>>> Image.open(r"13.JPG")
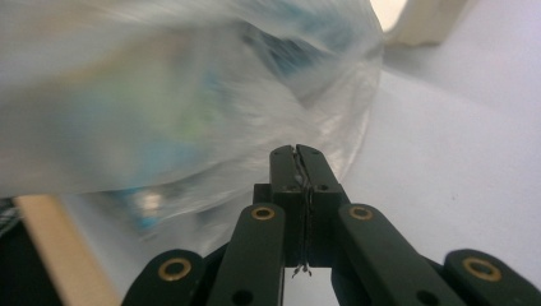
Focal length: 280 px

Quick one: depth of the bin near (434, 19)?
approx. 0.206 m
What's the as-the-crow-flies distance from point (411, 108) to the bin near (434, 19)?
approx. 0.070 m
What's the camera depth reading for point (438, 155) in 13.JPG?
approx. 0.184 m
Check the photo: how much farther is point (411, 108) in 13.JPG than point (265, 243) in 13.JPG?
approx. 0.145 m
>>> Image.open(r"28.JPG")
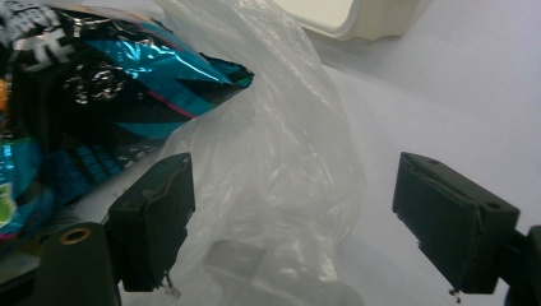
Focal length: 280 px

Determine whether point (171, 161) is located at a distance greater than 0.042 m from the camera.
yes
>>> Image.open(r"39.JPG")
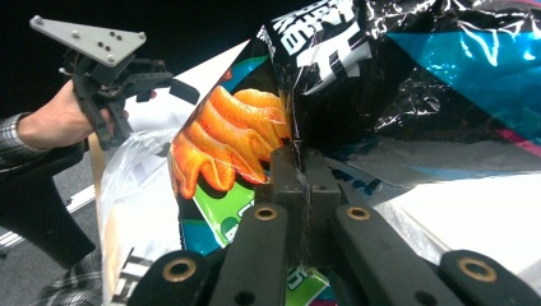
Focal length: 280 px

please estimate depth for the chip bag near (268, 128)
approx. 0.118 m
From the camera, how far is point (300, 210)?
approx. 0.079 m
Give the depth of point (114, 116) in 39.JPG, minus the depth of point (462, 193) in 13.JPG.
0.134 m
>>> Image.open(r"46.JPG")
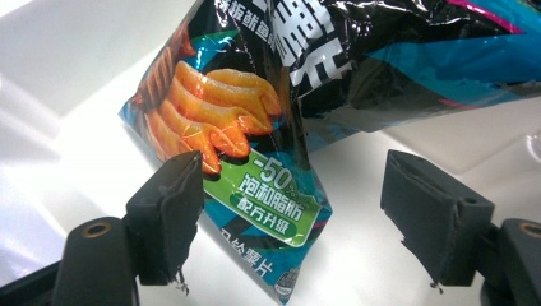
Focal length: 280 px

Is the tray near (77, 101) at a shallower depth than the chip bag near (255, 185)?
no
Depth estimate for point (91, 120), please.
approx. 0.219 m
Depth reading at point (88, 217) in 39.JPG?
approx. 1.254 m
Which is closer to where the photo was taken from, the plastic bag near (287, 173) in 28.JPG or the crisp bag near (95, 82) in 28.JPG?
the crisp bag
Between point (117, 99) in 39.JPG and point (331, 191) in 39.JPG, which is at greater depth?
point (117, 99) in 39.JPG
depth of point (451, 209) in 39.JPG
approx. 0.250 m
